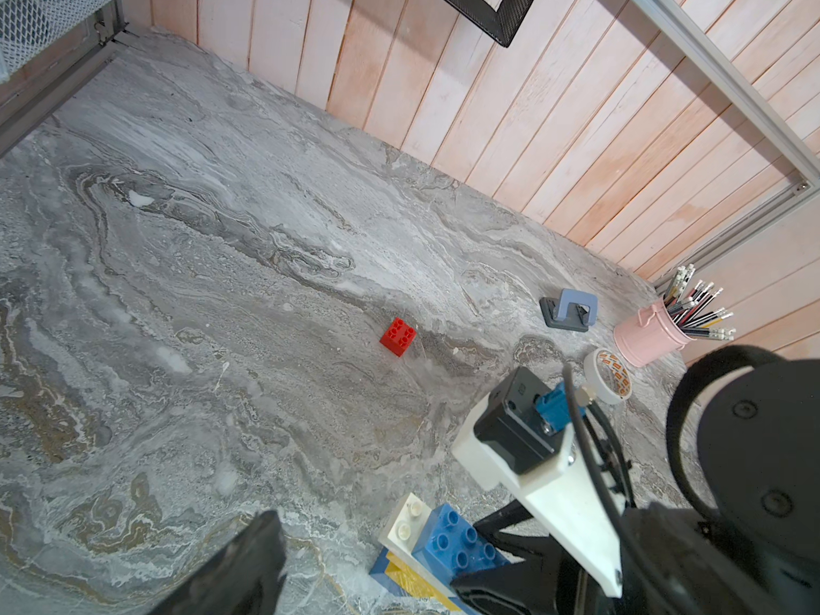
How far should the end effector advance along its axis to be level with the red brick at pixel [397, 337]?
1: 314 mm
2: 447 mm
1
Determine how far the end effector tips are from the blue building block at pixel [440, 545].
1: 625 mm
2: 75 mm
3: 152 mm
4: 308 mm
3
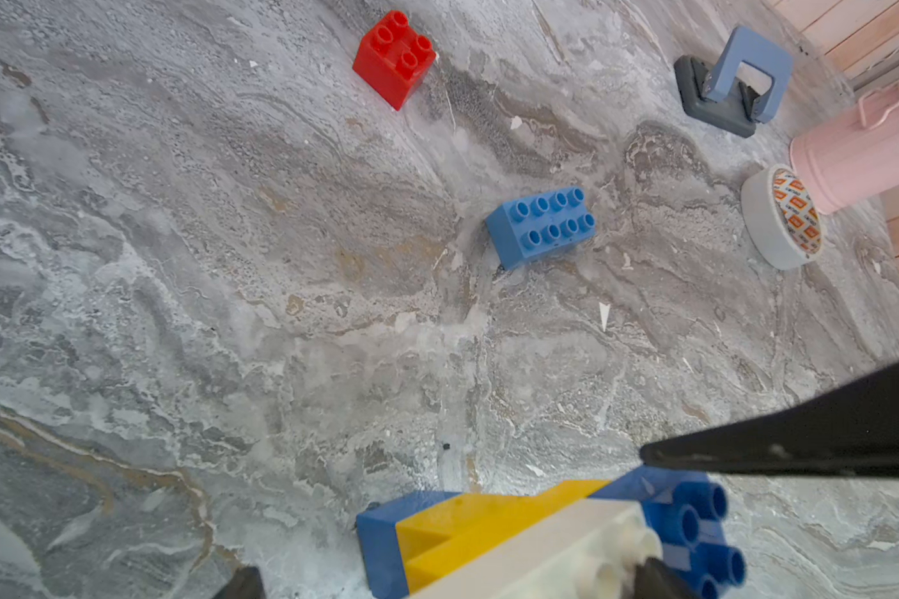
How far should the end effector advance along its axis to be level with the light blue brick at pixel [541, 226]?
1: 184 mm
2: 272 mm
1
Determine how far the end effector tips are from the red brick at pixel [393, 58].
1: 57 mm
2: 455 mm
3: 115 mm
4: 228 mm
4
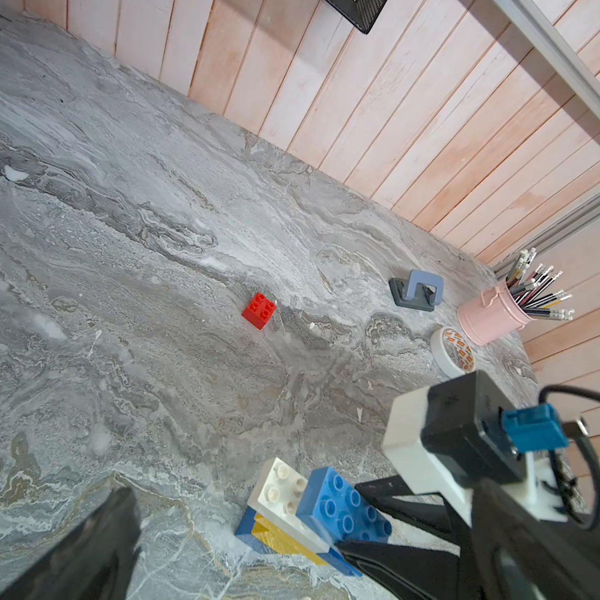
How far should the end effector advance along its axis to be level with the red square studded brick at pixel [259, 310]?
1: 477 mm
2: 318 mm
2
